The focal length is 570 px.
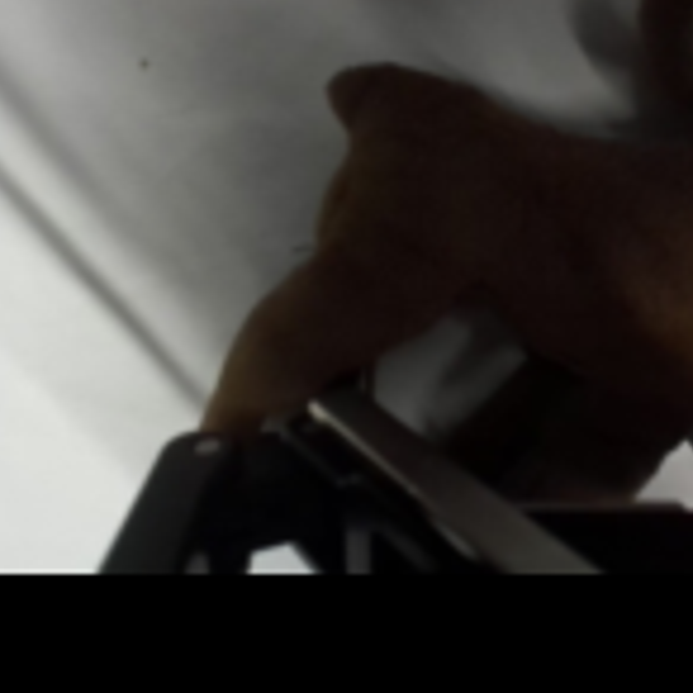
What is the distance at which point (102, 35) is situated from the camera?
0.497ft

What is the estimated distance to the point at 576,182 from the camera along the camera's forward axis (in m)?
0.113

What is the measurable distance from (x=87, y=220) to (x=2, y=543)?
0.373ft

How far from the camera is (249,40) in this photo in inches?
5.84

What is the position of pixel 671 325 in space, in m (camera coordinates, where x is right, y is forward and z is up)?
(0.068, 0.114, 0.004)

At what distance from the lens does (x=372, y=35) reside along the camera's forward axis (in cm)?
14.5

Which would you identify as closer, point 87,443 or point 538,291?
point 538,291

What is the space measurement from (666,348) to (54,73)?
0.553 ft

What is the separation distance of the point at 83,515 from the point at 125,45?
0.146 meters

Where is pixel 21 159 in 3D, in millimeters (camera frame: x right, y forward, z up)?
(-90, 165, 53)

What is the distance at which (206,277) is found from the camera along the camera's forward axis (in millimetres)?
172

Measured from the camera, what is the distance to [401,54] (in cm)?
14.6

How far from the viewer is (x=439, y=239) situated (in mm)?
120

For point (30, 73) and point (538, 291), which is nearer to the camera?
point (538, 291)

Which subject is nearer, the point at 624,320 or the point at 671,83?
the point at 624,320

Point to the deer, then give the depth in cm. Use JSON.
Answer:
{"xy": [562, 230], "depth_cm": 11.6}

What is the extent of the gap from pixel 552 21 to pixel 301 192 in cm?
8.2

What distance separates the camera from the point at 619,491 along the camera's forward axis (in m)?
0.130
